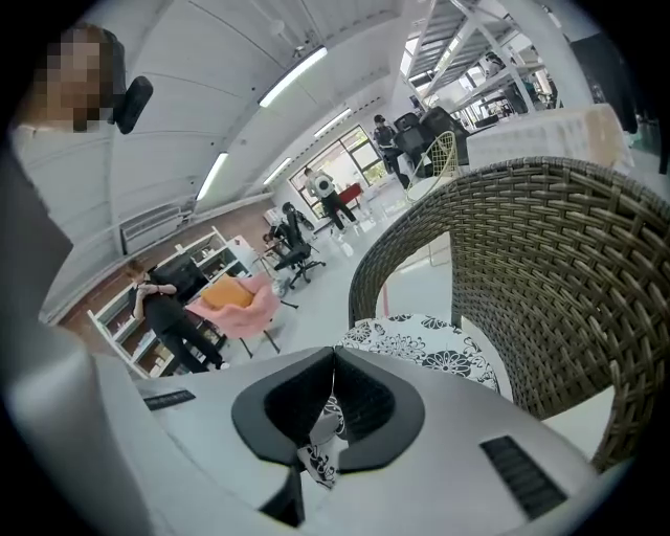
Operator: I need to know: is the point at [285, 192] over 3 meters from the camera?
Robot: Yes.
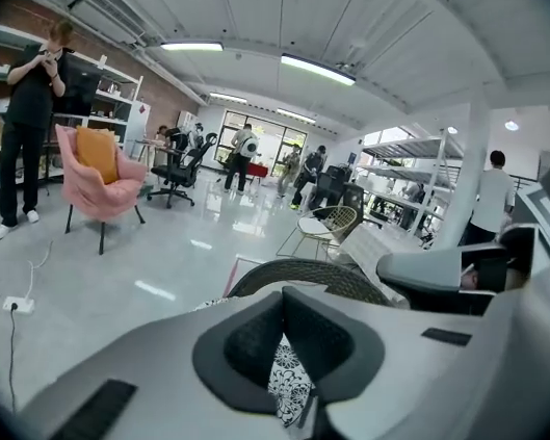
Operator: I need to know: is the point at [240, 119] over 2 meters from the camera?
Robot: Yes.
